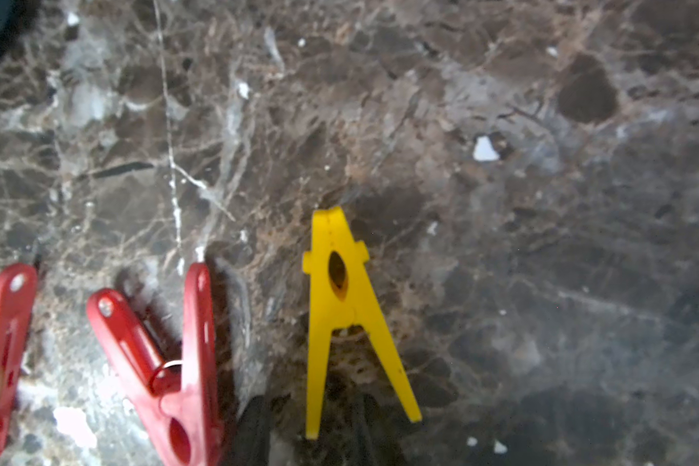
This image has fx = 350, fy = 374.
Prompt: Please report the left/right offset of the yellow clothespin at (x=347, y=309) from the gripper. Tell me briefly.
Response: About 0.9 cm right, I think.

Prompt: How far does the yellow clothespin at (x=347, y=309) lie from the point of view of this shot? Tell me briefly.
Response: Maybe 8.5 cm.

